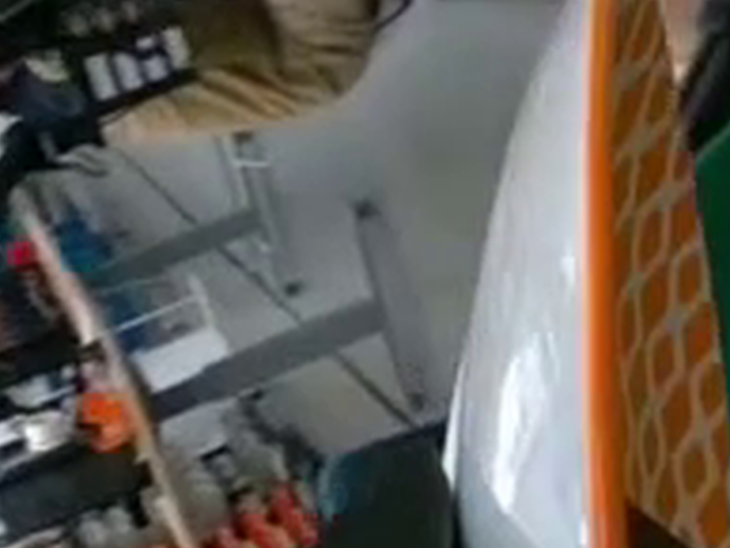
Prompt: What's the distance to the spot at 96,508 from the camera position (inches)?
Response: 130.8 inches.

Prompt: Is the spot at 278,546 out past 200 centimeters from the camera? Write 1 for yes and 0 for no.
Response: 1

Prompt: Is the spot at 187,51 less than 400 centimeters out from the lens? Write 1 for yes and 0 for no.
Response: 1

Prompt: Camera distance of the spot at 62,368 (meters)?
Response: 3.698 meters.

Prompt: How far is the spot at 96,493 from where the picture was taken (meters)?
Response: 3.302 meters.

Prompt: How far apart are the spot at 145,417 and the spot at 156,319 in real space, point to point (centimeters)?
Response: 75.1 centimeters.

